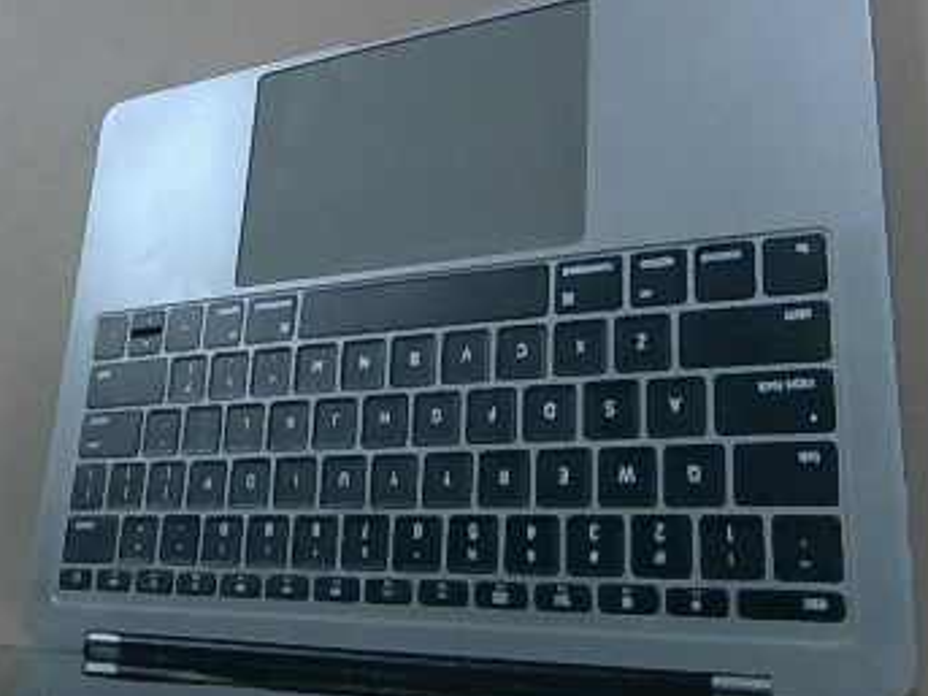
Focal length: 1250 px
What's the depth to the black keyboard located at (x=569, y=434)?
Roughly 0.359 m from the viewpoint.
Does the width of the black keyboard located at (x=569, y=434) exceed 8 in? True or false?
False
